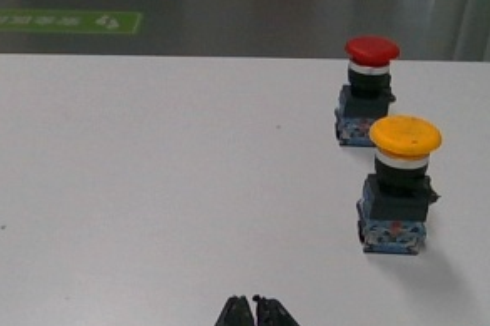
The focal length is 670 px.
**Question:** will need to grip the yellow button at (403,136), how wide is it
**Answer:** approx. 3.6 centimeters

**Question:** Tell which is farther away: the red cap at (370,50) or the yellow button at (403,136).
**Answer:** the red cap

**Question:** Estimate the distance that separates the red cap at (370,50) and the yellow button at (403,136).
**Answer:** approx. 12.6 centimeters

